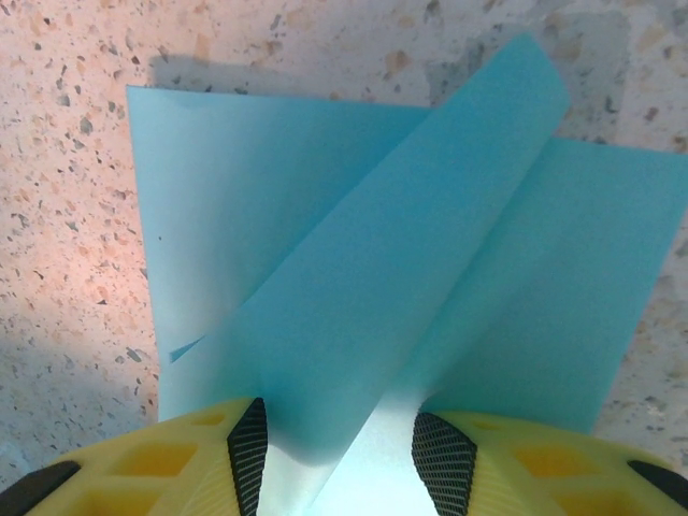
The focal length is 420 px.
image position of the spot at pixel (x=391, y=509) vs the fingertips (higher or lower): Lower
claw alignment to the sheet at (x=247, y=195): Left 2 centimetres, up 5 centimetres
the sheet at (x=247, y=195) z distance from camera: 8 centimetres
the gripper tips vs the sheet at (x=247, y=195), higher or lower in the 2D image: Lower
